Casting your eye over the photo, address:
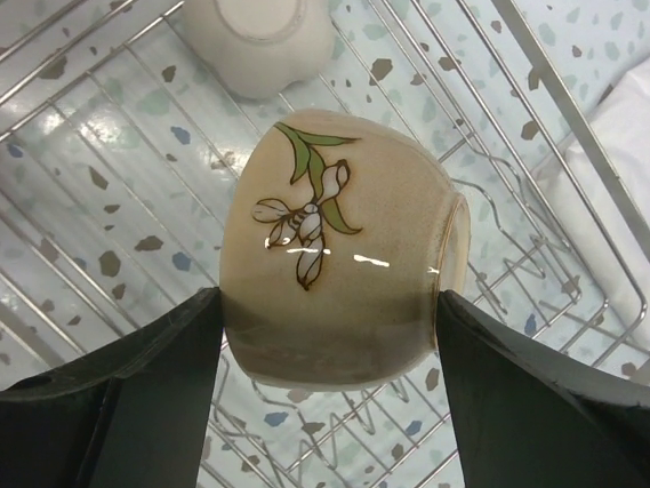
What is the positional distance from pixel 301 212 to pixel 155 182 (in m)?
0.23

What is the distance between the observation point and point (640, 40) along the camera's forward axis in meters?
0.39

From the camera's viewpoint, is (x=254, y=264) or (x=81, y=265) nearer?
(x=254, y=264)

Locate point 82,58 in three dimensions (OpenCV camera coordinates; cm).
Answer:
(-16.4, -12.5, 30.5)

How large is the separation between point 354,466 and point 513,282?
210mm

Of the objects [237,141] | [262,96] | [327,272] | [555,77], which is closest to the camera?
[327,272]

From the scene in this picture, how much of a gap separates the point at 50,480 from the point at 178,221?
0.919 ft

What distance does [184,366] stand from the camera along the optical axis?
0.358 feet

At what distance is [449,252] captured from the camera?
137mm

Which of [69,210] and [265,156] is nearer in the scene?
[265,156]

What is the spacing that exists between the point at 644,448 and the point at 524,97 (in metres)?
0.37

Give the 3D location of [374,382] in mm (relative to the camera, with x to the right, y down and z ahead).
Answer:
(16, 44, 141)

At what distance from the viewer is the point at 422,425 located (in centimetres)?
38.8

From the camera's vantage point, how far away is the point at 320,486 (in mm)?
375

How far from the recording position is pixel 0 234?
1.007ft

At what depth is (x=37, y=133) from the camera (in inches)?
12.00

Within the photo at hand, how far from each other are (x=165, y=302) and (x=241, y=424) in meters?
0.12

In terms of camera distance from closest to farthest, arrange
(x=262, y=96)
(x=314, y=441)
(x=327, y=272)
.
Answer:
1. (x=327, y=272)
2. (x=262, y=96)
3. (x=314, y=441)

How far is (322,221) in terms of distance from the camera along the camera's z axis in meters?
0.13

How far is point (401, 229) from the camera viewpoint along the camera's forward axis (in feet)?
0.42

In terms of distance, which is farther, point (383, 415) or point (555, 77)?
point (383, 415)

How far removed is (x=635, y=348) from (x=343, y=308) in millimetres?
420

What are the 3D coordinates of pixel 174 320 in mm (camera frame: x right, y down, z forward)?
(-38, 19, 114)
